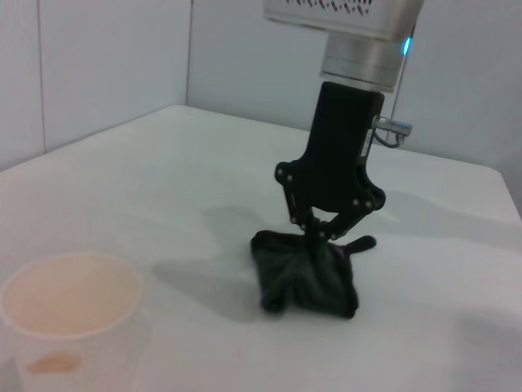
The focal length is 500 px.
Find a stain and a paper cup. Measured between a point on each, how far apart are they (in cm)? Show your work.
Stain: at (60, 361), depth ≈ 23.5 cm
Paper cup: at (69, 305), depth ≈ 28.4 cm
Gap across the image ≈ 2.1 cm
Depth gap = 28.4 − 23.5 = 4.9 cm
Straight-line distance = √(gap across the image² + depth gap²) = √(2.1² + 4.9²) = 5.3 cm
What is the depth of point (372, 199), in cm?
37.5
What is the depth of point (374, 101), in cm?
35.4
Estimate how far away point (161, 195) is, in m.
0.57
